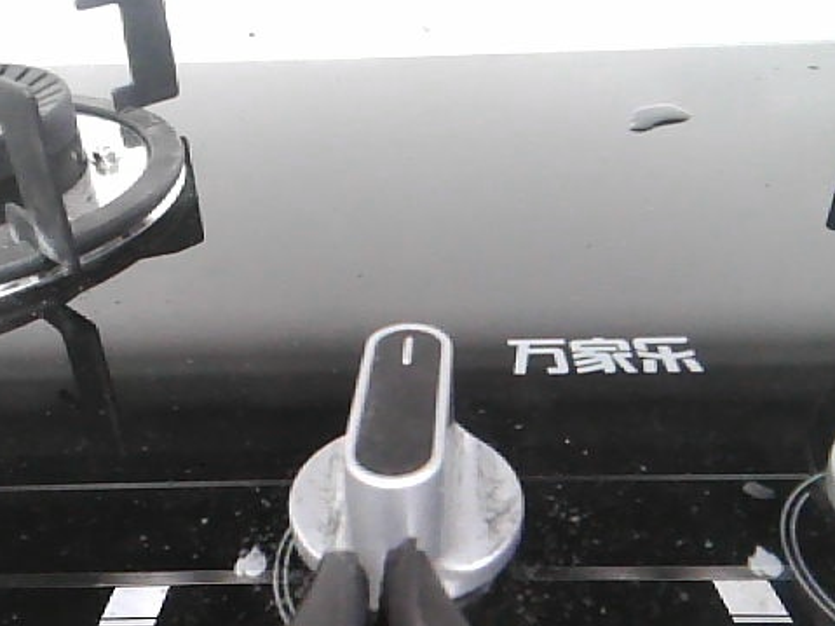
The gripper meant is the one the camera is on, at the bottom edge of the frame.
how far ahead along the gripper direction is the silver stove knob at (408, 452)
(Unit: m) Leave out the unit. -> 0.021
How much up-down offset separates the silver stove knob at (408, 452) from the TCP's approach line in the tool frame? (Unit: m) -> up by 0.013
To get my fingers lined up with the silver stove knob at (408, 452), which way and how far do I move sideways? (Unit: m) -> right by 0.006
